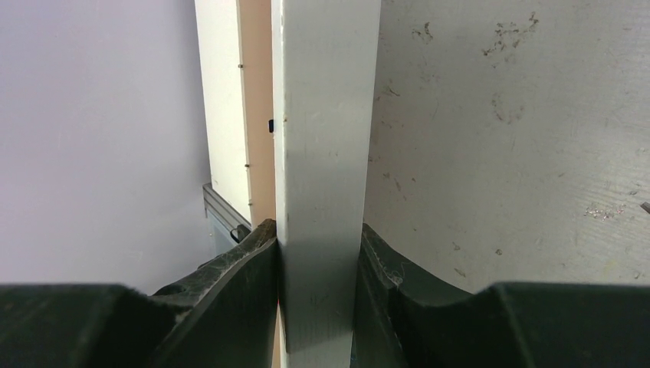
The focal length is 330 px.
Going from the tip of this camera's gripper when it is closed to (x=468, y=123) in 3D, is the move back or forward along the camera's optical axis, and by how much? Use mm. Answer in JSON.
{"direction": "forward", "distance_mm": 110}

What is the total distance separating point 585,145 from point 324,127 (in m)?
0.197

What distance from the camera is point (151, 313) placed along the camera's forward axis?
1.59 inches

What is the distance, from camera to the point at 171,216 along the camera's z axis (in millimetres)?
778

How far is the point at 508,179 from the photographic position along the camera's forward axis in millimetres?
246

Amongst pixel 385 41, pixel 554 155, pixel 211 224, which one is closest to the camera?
pixel 554 155

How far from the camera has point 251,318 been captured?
83 millimetres

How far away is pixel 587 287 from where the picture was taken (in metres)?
0.033

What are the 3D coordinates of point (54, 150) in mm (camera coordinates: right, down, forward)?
(-480, -59, 588)

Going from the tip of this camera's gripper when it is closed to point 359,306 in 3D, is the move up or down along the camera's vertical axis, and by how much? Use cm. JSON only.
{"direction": "down", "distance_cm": 2.3}

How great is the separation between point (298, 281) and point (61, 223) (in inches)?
28.63

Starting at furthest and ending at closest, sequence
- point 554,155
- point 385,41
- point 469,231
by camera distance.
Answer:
point 385,41
point 469,231
point 554,155

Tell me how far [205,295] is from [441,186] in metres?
0.262

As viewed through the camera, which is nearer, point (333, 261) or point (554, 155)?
point (333, 261)

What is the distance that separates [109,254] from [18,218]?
17.7 cm

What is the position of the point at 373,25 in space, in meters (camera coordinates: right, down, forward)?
(0.013, -0.041, 0.087)

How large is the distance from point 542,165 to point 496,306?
0.769 feet

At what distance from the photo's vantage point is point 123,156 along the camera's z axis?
0.665 m

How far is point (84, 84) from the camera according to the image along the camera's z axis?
58.2 centimetres

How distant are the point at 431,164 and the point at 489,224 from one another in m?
0.069

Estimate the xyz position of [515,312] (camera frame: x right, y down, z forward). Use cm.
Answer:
(1.8, 1.2, 3.2)

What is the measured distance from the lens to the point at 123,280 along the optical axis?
757mm

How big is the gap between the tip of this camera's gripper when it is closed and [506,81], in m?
0.179

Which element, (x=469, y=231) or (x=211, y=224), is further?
(x=211, y=224)

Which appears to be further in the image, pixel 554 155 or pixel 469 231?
pixel 469 231

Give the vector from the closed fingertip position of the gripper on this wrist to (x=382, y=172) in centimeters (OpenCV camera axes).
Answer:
(6.5, -3.0, 19.5)

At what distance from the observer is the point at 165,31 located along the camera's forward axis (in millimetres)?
632
